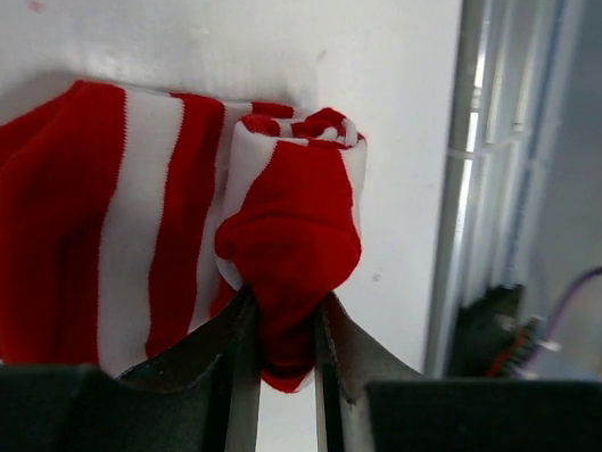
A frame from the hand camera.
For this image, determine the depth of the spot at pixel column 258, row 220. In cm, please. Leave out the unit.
11.4
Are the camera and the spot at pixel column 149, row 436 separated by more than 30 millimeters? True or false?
True.
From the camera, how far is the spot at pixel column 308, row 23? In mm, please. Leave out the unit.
139
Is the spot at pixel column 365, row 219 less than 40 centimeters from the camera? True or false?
True.
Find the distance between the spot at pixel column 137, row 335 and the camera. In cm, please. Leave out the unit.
13.3
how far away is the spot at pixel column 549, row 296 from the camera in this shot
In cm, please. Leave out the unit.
37.8
